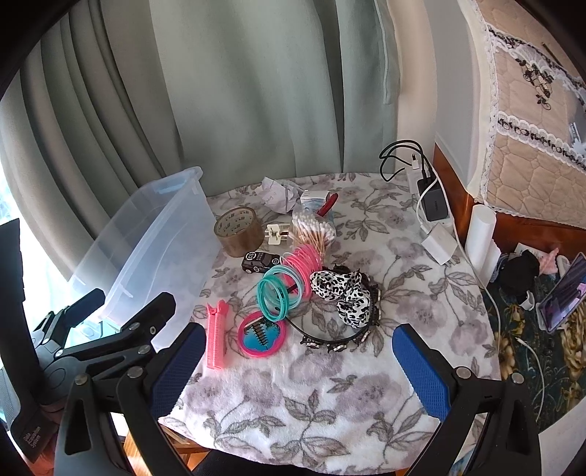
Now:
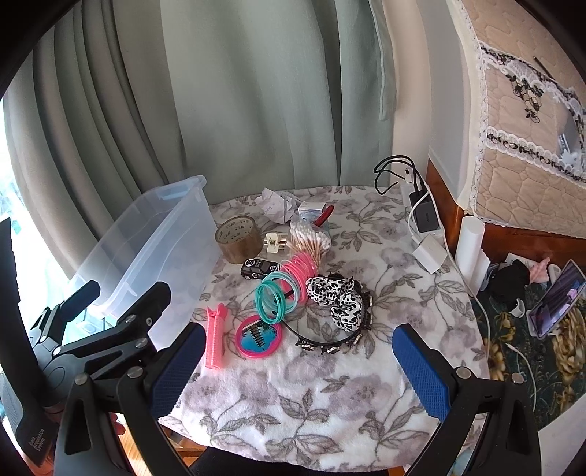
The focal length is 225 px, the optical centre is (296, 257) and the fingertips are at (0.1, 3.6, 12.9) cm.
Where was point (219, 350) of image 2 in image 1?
[221, 349]
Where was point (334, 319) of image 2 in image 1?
[341, 315]
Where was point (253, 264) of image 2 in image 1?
[254, 257]
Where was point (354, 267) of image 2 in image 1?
[360, 259]
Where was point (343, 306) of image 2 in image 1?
[350, 301]
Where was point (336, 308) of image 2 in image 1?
[343, 304]
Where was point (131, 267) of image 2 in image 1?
[127, 264]
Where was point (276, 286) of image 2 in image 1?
[278, 282]
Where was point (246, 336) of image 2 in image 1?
[248, 334]
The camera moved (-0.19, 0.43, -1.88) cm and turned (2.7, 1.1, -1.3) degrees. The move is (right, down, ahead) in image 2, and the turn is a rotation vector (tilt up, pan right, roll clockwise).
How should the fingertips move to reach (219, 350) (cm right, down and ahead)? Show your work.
In image 1: (221, 349)
Lens distortion: noticeable, but triangulation still works here
Corrected for the turn = (221, 349) rotated by (-2.7, -1.1, 1.3) degrees = (212, 360)
Parallax in y = 360 - 350 = 10 px
Pixels from centre = 360 - 257 = 103 px
Depth = (focal length * move down - pixels from centre * move ahead) / parallax = (225 * 0.43 - 103 * (-1.88)) / 10 = (96.75 - (-193.64)) / 10 = 290.39 / 10 = 29.0 cm
Right of the camera ≈ -11.1 cm
Down from the camera ≈ 13.4 cm
Offset = (right, down, depth) - fingertips = (-11.1, 13.4, 29.0) - (0.1, 3.6, 12.9) = (-11.2, 9.8, 16.1) cm
Between the fingers? no
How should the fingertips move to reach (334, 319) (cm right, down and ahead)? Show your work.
In image 1: (341, 315)
Lens distortion: small
Corrected for the turn = (341, 315) rotated by (-2.7, -1.1, 1.3) degrees = (336, 327)
Parallax in y = 327 - 319 = 8 px, too small to triangulate
Depth ≈ 30.2 cm
Right of the camera ≈ 5.2 cm
Down from the camera ≈ 8.7 cm
Offset = (right, down, depth) - fingertips = (5.2, 8.7, 30.2) - (0.1, 3.6, 12.9) = (5.1, 5.1, 17.3) cm
Between the fingers? no
